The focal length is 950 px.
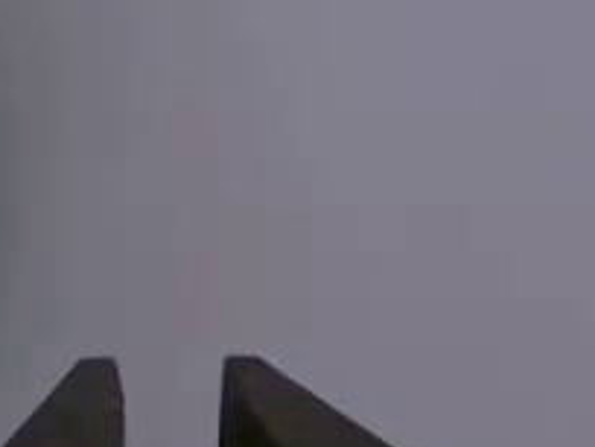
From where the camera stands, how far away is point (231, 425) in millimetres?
98

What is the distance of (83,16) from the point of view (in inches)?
9.00

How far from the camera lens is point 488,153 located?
0.790 feet

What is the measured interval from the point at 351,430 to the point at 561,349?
15.3cm

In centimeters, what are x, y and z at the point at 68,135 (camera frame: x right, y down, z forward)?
(-5.4, -2.1, 21.9)

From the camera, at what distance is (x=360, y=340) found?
22.0 cm

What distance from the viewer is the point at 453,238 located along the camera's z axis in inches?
9.15

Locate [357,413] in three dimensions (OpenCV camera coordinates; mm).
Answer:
(12, 42, 215)

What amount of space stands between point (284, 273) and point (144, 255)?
0.032 metres

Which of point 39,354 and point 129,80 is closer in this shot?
point 39,354

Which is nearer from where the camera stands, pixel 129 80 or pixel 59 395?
pixel 59 395

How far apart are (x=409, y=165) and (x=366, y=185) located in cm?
1.2

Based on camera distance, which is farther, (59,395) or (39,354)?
(39,354)

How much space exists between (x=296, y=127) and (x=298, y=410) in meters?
0.146

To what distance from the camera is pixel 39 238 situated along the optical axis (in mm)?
210

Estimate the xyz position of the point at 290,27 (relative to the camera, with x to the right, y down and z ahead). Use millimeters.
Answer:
(-3, -48, 240)

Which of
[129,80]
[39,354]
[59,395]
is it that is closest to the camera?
[59,395]

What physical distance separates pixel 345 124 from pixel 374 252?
3.2 centimetres

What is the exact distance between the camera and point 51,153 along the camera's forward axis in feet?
0.711

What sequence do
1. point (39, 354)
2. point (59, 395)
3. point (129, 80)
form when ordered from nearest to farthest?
point (59, 395) < point (39, 354) < point (129, 80)

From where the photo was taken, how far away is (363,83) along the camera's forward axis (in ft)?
0.785

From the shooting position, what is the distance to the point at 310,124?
0.233 m

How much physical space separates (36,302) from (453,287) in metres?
0.095
